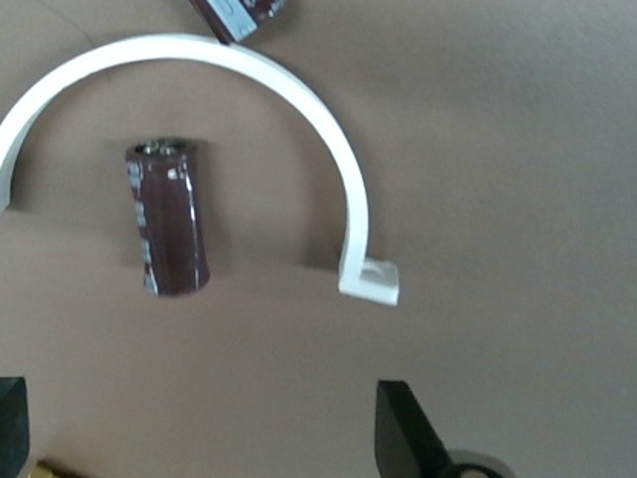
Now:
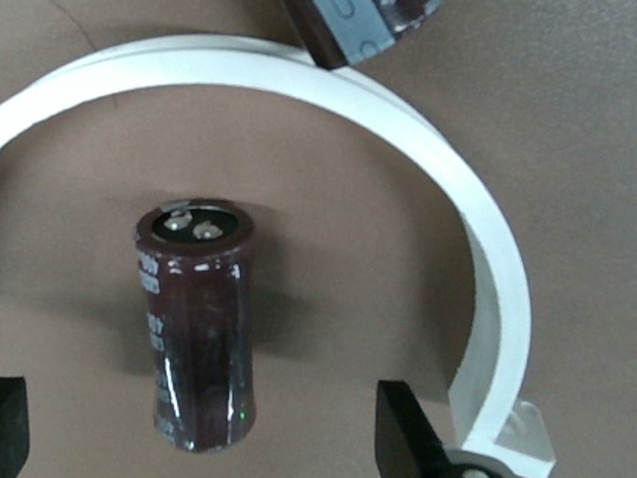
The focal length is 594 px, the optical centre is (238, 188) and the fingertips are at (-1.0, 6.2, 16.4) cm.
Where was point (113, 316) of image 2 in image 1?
[115, 225]
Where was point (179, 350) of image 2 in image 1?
[155, 227]
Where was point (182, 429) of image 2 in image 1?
[160, 282]
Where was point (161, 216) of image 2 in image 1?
[140, 146]
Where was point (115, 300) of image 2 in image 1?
[116, 214]
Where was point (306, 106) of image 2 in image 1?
[216, 67]
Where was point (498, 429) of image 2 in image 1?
[359, 268]
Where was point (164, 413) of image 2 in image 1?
[148, 271]
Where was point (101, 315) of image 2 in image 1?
[107, 224]
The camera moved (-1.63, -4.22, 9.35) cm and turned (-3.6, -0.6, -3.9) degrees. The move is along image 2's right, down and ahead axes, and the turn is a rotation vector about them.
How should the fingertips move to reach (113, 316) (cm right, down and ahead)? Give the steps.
Match in image 1: (115, 225)
Lens distortion: small
Without the rotation = (115, 225) rotated by (3.6, 0.6, 3.9) degrees = (121, 179)
Parallax in y = 179 - 316 = -137 px
Pixels from centre = 179 - 188 = -9 px
Depth = (focal length * move down - pixels from centre * move ahead) / parallax = (594 * (-4.22) - (-9) * 9.35) / (-137) = (-2506.68 - (-84.15)) / (-137) = -2422.53 / (-137) = 17.7 cm
Right of the camera = (x - centre x) * depth / focal length = (113 - 238) * 17.7 / 594 = -3.7 cm
Down from the camera = (y - centre y) * depth / focal length = (316 - 188) * 17.7 / 594 = 3.8 cm
Offset = (right, down, depth) - fingertips = (-3.7, 3.8, 17.7) - (-1.0, 6.2, 16.4) = (-2.7, -2.4, 1.3) cm
If I closed now, would that point be between the fingertips? no
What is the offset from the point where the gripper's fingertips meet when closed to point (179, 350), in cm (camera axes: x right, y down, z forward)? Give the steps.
Match in image 1: (155, 227)
Lens distortion: small
Without the rotation = (155, 227) rotated by (3.6, 0.6, 3.9) degrees = (160, 184)
Parallax in y = 184 - 350 = -166 px
Pixels from centre = 184 - 188 = -4 px
Depth = (focal length * move down - pixels from centre * move ahead) / parallax = (594 * (-4.22) - (-4) * 9.35) / (-166) = (-2506.68 - (-37.4)) / (-166) = -2469.28 / (-166) = 14.9 cm
Right of the camera = (x - centre x) * depth / focal length = (179 - 238) * 14.9 / 594 = -1.5 cm
Down from the camera = (y - centre y) * depth / focal length = (350 - 188) * 14.9 / 594 = 4.1 cm
Offset = (right, down, depth) - fingertips = (-1.5, 4.1, 14.9) - (-1.0, 6.2, 16.4) = (-0.5, -2.1, -1.5) cm
If I closed now, would that point be between the fingertips? no
